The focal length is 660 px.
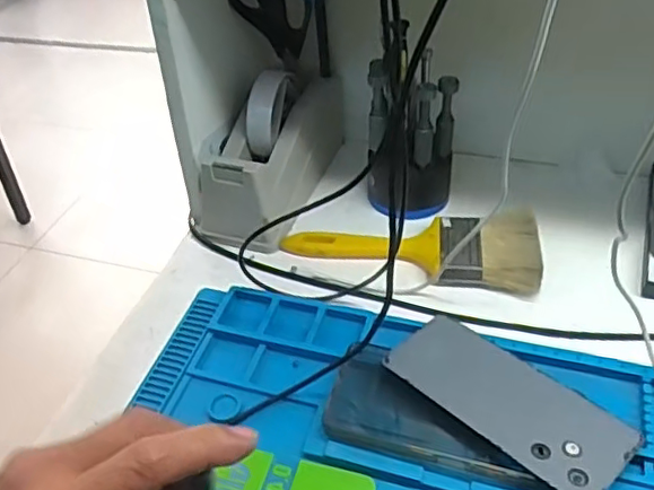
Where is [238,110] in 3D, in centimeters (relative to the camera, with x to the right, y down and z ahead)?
(-8.7, -13.3, 65.0)

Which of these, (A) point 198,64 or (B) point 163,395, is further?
(A) point 198,64

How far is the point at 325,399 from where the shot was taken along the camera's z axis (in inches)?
18.39

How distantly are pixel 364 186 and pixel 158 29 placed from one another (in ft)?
0.805

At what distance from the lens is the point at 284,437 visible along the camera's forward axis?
45.1 centimetres

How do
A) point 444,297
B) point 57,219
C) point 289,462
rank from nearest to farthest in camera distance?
point 289,462
point 444,297
point 57,219

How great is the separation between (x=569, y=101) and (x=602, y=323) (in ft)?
0.891

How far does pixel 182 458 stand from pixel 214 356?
0.236m

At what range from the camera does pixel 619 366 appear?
488 millimetres

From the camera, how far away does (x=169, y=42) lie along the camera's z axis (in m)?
0.524

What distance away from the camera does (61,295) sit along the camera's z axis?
64.14 inches

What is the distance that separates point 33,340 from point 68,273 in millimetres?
182

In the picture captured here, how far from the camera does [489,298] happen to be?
548 mm

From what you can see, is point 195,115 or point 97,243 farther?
point 97,243

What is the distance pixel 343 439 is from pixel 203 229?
0.260 metres

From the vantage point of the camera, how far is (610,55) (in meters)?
0.673

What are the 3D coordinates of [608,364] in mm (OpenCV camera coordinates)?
(203, 86, 490)

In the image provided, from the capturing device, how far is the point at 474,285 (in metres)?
0.556

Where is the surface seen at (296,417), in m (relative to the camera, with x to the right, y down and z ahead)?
(-0.021, 0.120, 0.461)

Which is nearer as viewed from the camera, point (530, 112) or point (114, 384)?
point (114, 384)

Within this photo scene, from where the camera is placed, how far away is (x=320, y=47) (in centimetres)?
66.8

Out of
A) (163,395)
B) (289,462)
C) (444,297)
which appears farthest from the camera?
(444,297)

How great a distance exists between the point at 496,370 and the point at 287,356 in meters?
0.154
